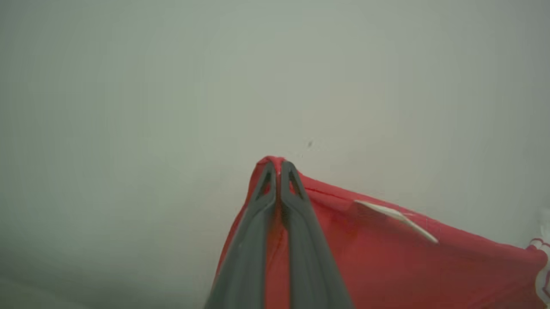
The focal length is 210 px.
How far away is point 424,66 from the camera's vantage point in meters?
0.322

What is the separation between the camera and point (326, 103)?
0.306 metres

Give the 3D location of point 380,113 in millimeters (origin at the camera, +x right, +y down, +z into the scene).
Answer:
(166, -80, 327)

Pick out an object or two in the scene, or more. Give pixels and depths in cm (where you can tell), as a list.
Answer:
- garment (386, 261)
- pale backdrop (172, 86): 26.0 cm

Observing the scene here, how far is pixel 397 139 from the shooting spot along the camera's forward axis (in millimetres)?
344

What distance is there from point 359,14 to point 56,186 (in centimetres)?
46.7

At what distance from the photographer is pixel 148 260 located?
299mm

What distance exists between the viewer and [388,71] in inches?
12.30

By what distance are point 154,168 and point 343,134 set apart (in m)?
0.275

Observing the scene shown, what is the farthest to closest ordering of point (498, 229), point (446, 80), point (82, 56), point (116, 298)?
point (498, 229) > point (446, 80) > point (116, 298) > point (82, 56)

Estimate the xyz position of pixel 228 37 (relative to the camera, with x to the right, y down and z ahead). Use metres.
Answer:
(-0.060, -0.161, 0.262)

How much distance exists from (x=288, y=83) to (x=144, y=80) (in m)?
0.185

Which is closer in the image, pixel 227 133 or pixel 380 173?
pixel 227 133

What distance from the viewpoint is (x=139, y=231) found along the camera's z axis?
28.7cm

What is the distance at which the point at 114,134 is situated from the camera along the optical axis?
257mm

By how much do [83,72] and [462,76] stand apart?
572 mm

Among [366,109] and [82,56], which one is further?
[366,109]

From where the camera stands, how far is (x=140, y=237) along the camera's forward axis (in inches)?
11.39
